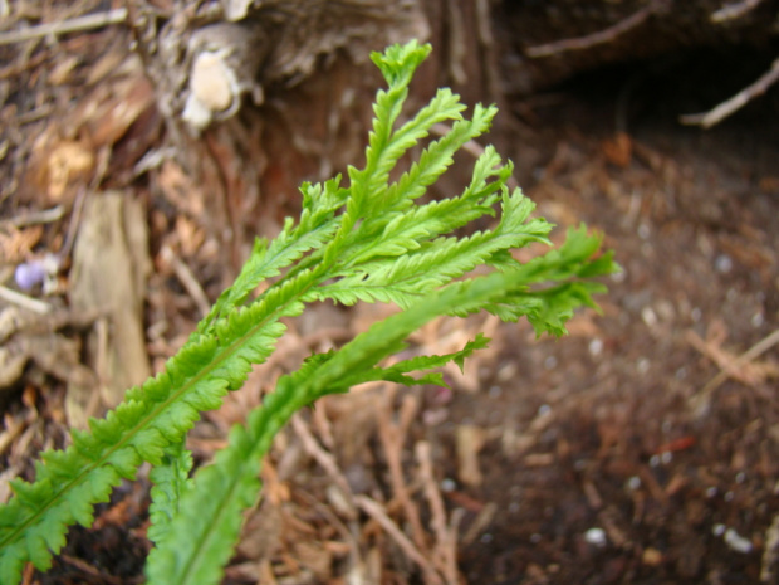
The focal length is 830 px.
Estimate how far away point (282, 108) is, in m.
0.318
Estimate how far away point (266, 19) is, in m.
0.292
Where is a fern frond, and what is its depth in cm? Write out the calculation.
Location: (168, 490)
Edge pixels: (153, 541), (181, 444)
Size in pixels = √((181 - 153)² + (541 - 444)²) = 101 px
Physical size ≈ 2.6 cm
Depth = focal length × physical size / size in pixels = 830 × 2.6 / 101 = 21.4 cm
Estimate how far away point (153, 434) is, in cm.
21.1
